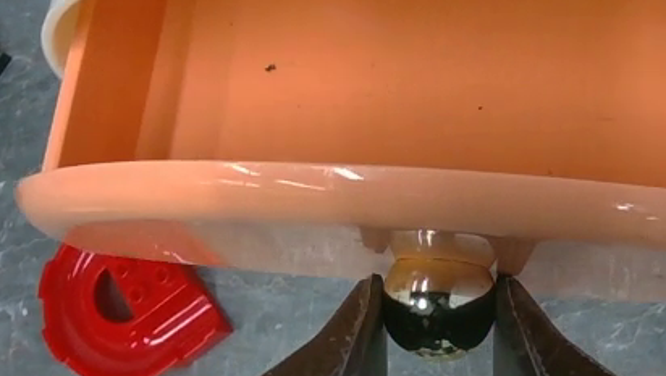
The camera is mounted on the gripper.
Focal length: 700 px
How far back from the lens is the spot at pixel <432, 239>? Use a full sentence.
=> The distance between the lens and the spot at pixel <432, 239> is 11.6 cm.
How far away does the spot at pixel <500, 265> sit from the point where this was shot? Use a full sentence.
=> The camera is separated from the spot at pixel <500, 265> by 12.7 cm.
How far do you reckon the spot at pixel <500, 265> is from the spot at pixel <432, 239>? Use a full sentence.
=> The Euclidean distance from the spot at pixel <500, 265> to the spot at pixel <432, 239> measures 1.9 cm.
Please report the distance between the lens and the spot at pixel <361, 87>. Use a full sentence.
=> The estimated depth of the spot at pixel <361, 87> from the camera is 12.8 cm.
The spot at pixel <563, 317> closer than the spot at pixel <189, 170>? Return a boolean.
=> False
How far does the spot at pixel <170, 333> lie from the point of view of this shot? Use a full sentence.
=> Along the camera's viewing axis, the spot at pixel <170, 333> is 36.4 cm out.
